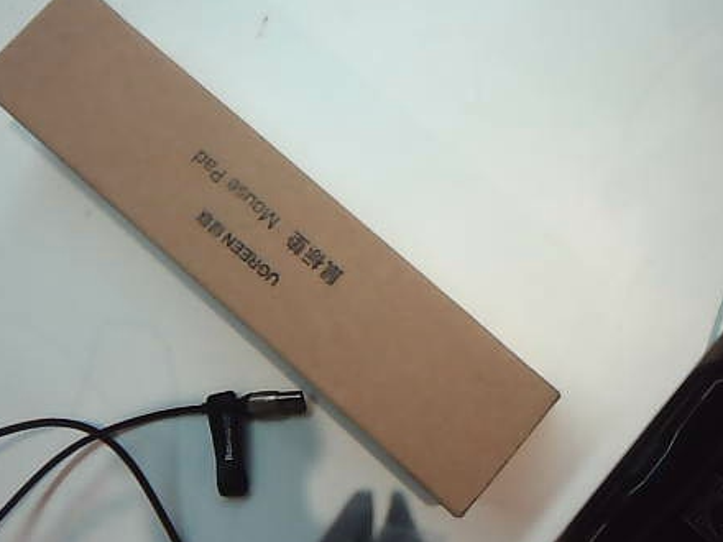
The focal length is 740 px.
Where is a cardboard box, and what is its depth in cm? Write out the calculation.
Pixel: (360, 322)
Opposite edges: (20, 34), (509, 456)
Size in the image = √((509 − 20)² + (456 − 34)²) = 646 px
Real size ≈ 29.0 cm
Distance = focal length × real size ÷ size in the image = 740 × 29.0 ÷ 646 = 33.2 cm
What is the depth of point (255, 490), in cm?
36.9
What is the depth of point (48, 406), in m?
0.378
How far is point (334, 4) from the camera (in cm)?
41.8
